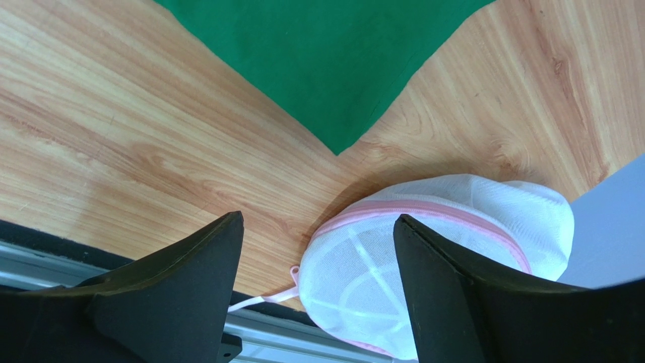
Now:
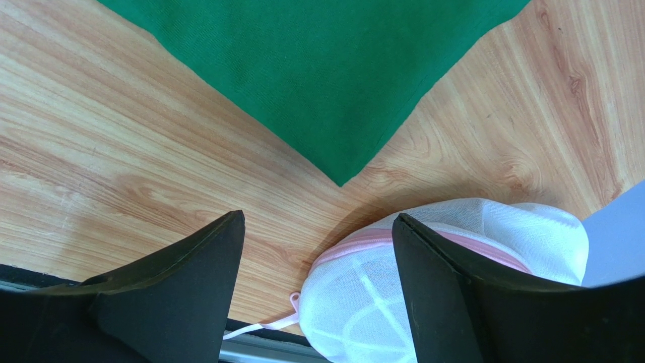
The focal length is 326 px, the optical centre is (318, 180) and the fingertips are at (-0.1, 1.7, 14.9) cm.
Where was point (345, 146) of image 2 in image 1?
[341, 119]
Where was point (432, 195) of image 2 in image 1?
[424, 171]
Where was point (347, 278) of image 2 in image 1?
[344, 248]
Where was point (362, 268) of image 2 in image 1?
[358, 238]
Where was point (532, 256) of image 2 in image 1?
[520, 230]
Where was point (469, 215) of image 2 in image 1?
[459, 189]
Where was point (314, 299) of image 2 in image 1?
[312, 269]
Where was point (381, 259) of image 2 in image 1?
[376, 229]
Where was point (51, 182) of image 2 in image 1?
[72, 148]
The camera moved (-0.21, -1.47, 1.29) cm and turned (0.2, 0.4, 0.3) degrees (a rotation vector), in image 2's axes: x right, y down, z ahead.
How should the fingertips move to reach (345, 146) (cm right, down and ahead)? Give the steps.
In image 1: (341, 119)
Lens distortion: small
Corrected for the turn = (341, 119) rotated by (-0.2, -0.4, -0.3) degrees = (338, 120)
Shift in y = 120 - 146 = -26 px
Pixels from centre = 120 - 180 = -60 px
Depth = (focal length · move down - pixels from centre · move ahead) / shift = (326 · (-1.47) - (-60) · 1.29) / (-26) = (-479.22 - (-77.4)) / (-26) = -401.82 / (-26) = 15.5 cm
Right of the camera = (x - centre x) · depth / focal length = (345 - 318) · 15.5 / 326 = 1.3 cm
Down from the camera = (y - centre y) · depth / focal length = (146 - 180) · 15.5 / 326 = -1.6 cm
From the fingertips = (right, down, depth) - fingertips = (1.3, -1.6, 15.5) - (-0.1, 1.7, 14.9) = (1.4, -3.3, 0.6) cm
If I closed now, would that point be between the fingertips? no
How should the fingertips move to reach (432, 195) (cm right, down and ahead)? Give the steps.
In image 1: (424, 171)
Lens distortion: small
Corrected for the turn = (424, 171) rotated by (-0.2, -0.4, -0.3) degrees = (421, 172)
Shift in y = 172 - 195 = -23 px
Pixels from centre = 172 - 180 = -8 px
Depth = (focal length · move down - pixels from centre · move ahead) / shift = (326 · (-1.47) - (-8) · 1.29) / (-23) = (-479.22 - (-10.32)) / (-23) = -468.9 / (-23) = 20.4 cm
Right of the camera = (x - centre x) · depth / focal length = (432 - 318) · 20.4 / 326 = 7.1 cm
Down from the camera = (y - centre y) · depth / focal length = (195 - 180) · 20.4 / 326 = 0.9 cm
From the fingertips = (right, down, depth) - fingertips = (7.1, 0.9, 20.4) - (-0.1, 1.7, 14.9) = (7.2, -0.8, 5.5) cm
If I closed now, would that point be between the fingertips? no
